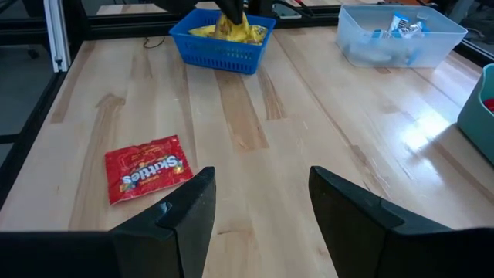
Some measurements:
1. If the red packet seen at (148, 167) is going to bump into the crinkled yellow packet seen at (245, 34) by moving sideways, it has to move which way in the picture, right or left?
right
2. From the viewpoint of someone facing the lens, which side is the crinkled yellow packet seen at (245, 34) on when compared to the red packet seen at (148, 167), left or right?
left
3. A laser rangefinder at the camera fires one pulse that strikes both the red packet seen at (148, 167) and the crinkled yellow packet seen at (245, 34). Does the reflection off the red packet seen at (148, 167) come back later?
no
4. A scanner reads this picture one horizontal line at a time, beginning with the bottom line. Which of the crinkled yellow packet seen at (245, 34) or the red packet seen at (148, 167) does it reach first?
the red packet
5. Someone says the crinkled yellow packet seen at (245, 34) is nearer to the camera than the red packet seen at (148, 167). Are they right?
no
